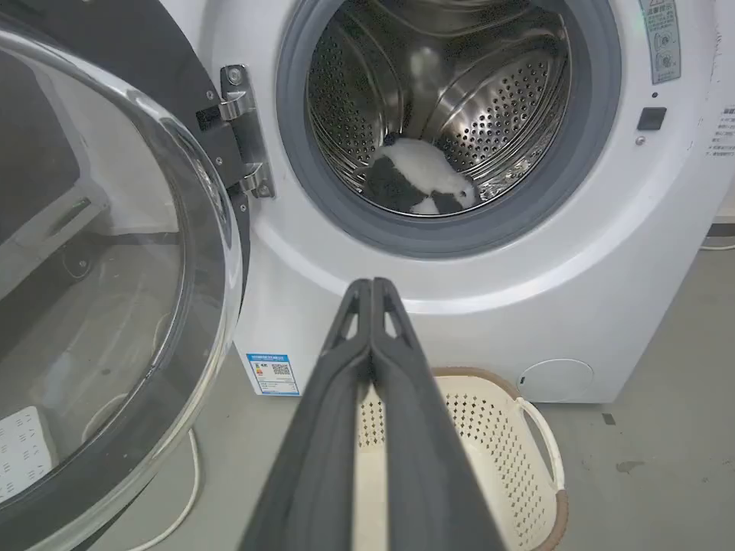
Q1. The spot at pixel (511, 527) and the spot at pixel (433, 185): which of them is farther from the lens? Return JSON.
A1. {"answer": "spot at pixel (433, 185)"}

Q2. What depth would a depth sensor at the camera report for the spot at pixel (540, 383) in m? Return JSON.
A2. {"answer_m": 0.580}

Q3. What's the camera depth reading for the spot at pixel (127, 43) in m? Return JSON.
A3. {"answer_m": 0.248}

